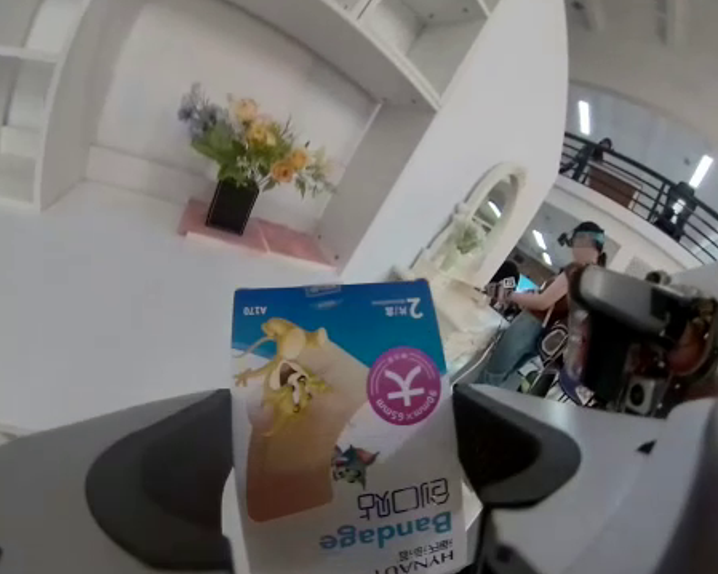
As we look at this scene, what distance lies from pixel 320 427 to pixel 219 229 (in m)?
0.530

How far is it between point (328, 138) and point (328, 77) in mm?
173

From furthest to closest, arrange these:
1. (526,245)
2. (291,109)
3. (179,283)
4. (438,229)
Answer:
(526,245) → (438,229) → (291,109) → (179,283)

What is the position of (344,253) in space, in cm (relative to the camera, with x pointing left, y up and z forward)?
(4.1, 9.6, 68.0)

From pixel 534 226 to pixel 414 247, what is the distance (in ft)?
13.619

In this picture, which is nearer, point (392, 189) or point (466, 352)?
point (392, 189)

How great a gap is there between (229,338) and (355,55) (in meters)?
0.619

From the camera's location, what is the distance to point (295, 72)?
18.79 inches

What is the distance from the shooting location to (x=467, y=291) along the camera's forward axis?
1.524m

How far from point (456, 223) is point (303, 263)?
0.896 m

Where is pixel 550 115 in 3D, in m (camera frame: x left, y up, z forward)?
(-1.279, 1.111, 1.138)

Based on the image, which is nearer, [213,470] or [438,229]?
[213,470]

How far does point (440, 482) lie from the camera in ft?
0.258

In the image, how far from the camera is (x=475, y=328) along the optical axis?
105.3 cm

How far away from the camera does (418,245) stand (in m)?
1.180

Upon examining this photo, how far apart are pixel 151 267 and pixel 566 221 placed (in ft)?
15.881

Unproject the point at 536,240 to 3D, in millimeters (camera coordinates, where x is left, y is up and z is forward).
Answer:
(-3289, 834, 3871)

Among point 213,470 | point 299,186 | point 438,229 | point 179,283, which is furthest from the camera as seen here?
point 438,229

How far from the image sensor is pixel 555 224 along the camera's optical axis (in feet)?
11.838

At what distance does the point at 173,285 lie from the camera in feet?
1.011

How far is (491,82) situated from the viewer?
76.9 centimetres

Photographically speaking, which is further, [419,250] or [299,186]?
[419,250]

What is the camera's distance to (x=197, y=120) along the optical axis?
386 millimetres
